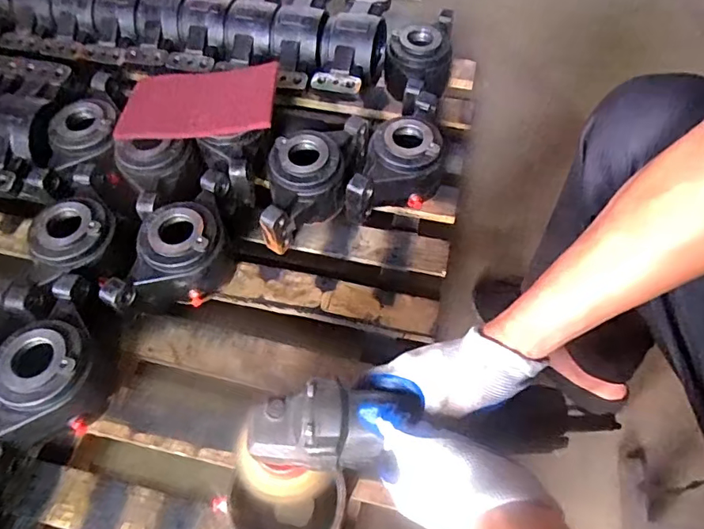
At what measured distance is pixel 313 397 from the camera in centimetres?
41.9

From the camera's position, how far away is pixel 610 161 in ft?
1.314

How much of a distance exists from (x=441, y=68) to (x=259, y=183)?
1.161 ft

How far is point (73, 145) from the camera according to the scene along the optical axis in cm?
75.1

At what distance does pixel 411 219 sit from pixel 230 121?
306mm

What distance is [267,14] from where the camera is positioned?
88.4 centimetres

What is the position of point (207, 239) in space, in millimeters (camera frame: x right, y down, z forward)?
(-184, -32, 651)

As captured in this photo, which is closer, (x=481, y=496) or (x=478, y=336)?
(x=481, y=496)

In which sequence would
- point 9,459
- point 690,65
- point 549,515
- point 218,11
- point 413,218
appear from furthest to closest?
point 690,65 → point 218,11 → point 413,218 → point 9,459 → point 549,515

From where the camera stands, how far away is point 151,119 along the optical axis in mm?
752

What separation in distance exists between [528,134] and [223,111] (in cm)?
58.4

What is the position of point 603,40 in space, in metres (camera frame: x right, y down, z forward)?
(0.576, -0.511, 1.166)

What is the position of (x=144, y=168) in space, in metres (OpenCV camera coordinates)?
(-0.299, -0.138, 0.735)

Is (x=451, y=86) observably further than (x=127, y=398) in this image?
Yes

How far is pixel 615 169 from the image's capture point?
0.399 metres

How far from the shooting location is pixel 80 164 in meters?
0.724

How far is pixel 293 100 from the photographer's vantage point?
928mm

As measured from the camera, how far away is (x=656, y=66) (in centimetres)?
119.8

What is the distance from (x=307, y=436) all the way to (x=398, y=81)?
2.520 feet

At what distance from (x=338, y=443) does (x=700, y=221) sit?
0.302 meters

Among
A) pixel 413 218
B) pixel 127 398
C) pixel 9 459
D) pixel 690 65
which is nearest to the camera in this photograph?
pixel 9 459

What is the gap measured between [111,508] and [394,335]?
0.393 metres
